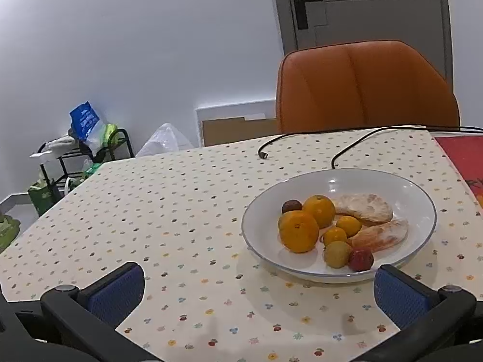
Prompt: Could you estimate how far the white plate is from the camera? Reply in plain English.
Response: It's about 385 millimeters away.

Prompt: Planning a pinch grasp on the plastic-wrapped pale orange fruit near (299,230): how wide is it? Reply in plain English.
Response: Something like 41 millimeters.

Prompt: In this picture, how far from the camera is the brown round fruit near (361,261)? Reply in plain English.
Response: About 327 millimeters from the camera.

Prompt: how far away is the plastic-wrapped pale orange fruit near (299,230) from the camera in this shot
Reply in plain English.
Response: The plastic-wrapped pale orange fruit near (299,230) sits about 368 millimeters away.

